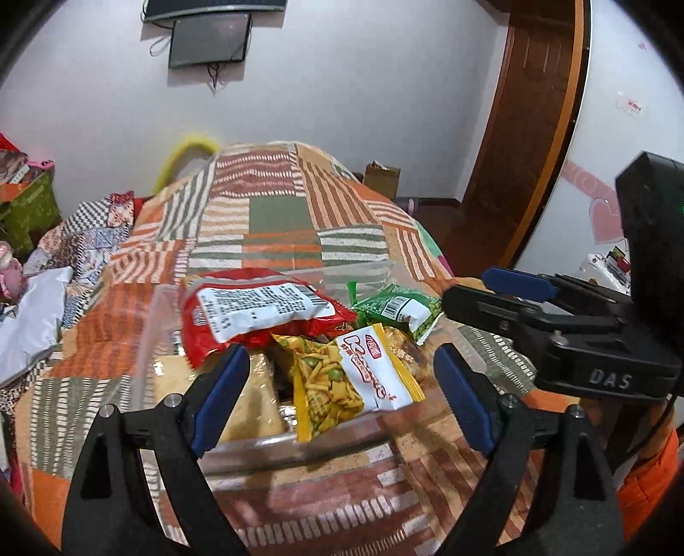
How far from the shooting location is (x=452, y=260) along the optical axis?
1603mm

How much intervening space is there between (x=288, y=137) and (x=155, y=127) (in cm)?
77.6

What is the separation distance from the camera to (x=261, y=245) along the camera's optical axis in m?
0.375

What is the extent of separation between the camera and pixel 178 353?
0.513 ft

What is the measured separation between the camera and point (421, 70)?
1.295m

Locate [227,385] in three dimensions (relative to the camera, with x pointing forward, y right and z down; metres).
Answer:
(0.086, -0.043, 0.041)

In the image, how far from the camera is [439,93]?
4.772 ft

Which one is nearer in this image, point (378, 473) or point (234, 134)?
point (378, 473)

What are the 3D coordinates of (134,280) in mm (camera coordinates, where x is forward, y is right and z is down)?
(278, -288, 6)

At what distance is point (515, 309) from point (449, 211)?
233.7 cm

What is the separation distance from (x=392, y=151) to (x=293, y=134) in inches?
28.10

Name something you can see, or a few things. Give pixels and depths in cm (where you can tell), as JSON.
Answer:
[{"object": "green pea pack", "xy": [398, 308], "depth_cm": 20.9}, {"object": "yellow-and-white pack", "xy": [346, 385], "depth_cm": 13.8}, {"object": "red pack", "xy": [257, 312], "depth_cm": 14.3}, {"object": "wooden door", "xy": [526, 141], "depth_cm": 137.8}, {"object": "clear plastic box", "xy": [145, 342]}]

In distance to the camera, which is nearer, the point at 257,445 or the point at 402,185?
the point at 257,445

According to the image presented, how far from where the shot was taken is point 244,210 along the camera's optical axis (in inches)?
17.09

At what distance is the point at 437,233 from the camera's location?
1.827 meters

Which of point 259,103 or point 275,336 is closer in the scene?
point 275,336

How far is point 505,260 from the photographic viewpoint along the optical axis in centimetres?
122.7

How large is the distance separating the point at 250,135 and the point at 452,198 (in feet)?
6.004
